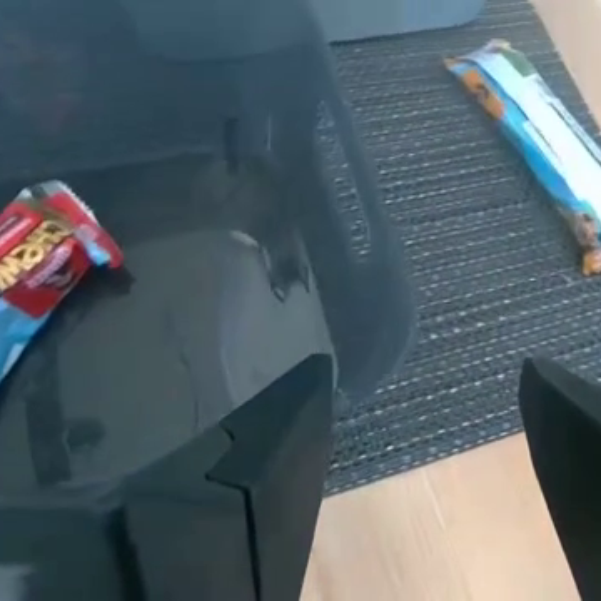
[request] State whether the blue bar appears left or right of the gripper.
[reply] right
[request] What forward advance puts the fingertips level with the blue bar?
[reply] 6.2 in ahead.
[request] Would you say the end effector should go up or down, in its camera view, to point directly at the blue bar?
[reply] Go up to aim at the blue bar.
